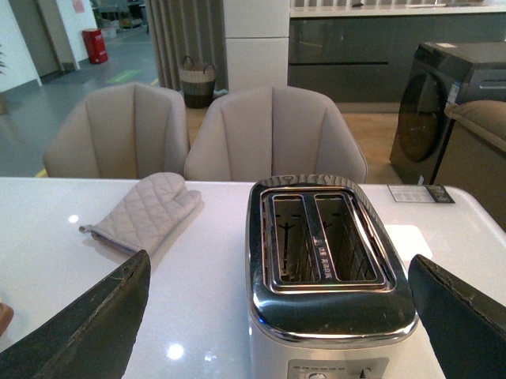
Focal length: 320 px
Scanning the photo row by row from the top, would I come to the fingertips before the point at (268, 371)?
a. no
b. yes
b. yes

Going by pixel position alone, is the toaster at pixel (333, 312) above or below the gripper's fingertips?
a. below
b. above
a. below

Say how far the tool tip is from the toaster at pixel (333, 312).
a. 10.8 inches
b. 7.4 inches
b. 7.4 inches

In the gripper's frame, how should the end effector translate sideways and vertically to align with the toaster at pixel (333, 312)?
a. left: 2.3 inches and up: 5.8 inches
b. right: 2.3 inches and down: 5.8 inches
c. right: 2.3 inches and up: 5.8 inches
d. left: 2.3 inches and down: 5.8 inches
b. right: 2.3 inches and down: 5.8 inches

